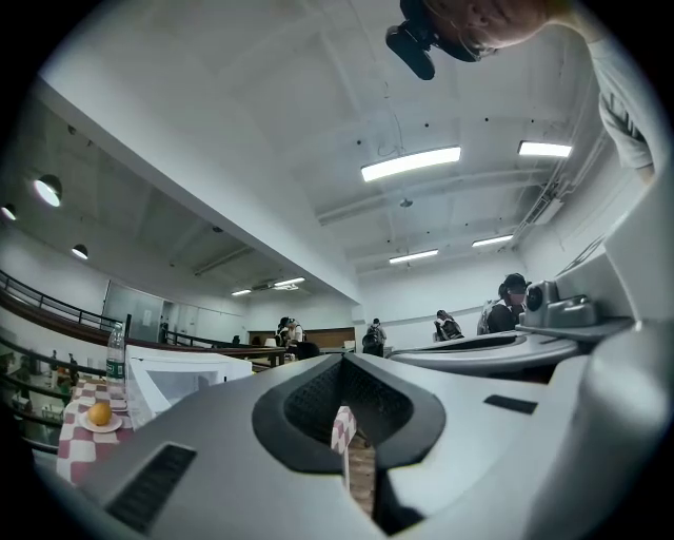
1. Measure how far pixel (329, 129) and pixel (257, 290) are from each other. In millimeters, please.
about 4964 mm
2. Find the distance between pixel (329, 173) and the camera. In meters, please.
about 2.410 m
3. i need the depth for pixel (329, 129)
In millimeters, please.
about 1763 mm
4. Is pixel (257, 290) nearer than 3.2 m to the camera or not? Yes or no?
no
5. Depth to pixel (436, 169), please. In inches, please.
about 88.2 in
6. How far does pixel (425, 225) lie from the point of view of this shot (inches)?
about 138.3 in
